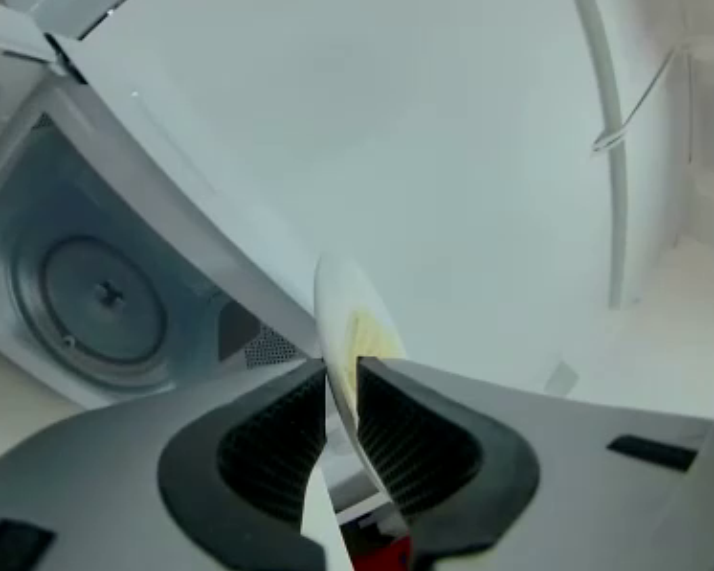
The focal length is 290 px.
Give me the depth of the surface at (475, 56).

Maybe 20.4 in.

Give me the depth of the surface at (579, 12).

Maybe 20.5 in.

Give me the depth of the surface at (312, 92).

Maybe 18.3 in.

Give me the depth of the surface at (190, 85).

Maybe 15.2 in.

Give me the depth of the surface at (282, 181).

Maybe 21.2 in.

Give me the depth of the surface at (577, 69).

Maybe 24.6 in.

